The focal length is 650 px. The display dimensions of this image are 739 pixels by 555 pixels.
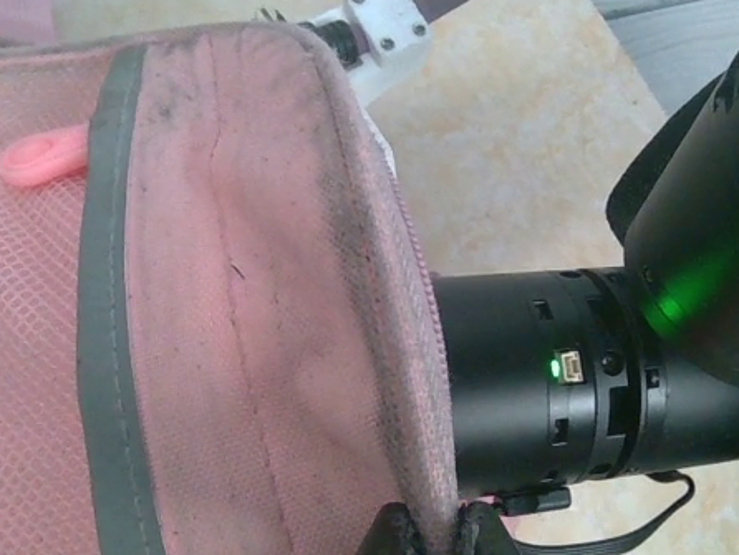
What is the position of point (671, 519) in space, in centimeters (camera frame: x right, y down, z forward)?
(20.3, 16.2, 41.0)

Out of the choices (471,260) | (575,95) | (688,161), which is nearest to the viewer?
(688,161)

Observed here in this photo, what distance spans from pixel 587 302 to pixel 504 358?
26mm

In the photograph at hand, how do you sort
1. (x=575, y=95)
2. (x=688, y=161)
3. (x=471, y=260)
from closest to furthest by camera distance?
1. (x=688, y=161)
2. (x=471, y=260)
3. (x=575, y=95)

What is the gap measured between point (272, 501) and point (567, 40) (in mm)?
583

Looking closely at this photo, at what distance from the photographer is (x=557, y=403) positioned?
135 mm

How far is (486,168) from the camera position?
18.23 inches

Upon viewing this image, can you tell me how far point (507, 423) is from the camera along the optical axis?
5.29 inches

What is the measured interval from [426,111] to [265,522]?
40.3 cm

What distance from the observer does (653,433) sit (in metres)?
0.139

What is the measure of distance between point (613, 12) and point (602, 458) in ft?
2.067

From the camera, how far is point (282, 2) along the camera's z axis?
17.04 inches

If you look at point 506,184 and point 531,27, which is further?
point 531,27

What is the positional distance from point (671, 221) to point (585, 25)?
0.545 metres

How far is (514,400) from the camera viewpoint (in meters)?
0.134

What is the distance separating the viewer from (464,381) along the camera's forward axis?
13.4 centimetres

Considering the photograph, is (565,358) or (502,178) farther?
(502,178)

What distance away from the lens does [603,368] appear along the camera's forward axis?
138 mm

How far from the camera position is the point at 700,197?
12.2 centimetres

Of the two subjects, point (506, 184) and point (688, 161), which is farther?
point (506, 184)

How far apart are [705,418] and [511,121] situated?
15.25 inches

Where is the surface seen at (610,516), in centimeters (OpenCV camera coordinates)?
(15.2, 15.0, 38.8)

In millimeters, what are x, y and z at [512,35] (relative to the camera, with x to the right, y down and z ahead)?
(119, -200, 542)
